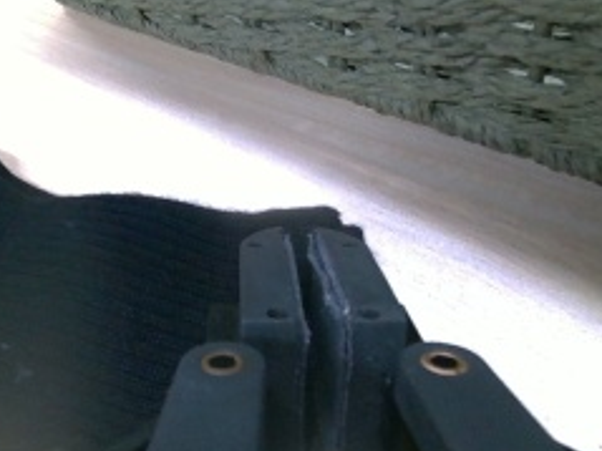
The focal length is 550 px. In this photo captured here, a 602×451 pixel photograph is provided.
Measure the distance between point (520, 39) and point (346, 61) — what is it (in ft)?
0.150

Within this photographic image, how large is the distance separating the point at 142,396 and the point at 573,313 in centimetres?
8.3

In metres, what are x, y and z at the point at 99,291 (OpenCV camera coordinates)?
(-0.044, 0.014, 0.117)

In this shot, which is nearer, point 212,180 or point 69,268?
point 69,268

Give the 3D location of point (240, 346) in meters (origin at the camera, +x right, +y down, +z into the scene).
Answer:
(-0.008, 0.016, 0.070)

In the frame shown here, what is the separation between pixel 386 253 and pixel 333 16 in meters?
0.055

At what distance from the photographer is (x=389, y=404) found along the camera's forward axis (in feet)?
0.234

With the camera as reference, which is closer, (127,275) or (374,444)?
(374,444)

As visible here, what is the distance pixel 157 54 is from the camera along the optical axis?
18.6 cm

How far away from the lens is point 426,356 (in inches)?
2.77

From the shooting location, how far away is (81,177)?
16.7 cm

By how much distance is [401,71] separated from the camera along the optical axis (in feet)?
0.418

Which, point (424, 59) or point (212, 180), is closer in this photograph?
point (424, 59)

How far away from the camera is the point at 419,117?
0.137 m

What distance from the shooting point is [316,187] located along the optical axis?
0.140 m

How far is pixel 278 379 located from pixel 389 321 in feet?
0.054

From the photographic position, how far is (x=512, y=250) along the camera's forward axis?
0.390ft

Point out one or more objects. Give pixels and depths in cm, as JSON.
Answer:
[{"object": "sock", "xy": [8, 306], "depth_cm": 12.5}]
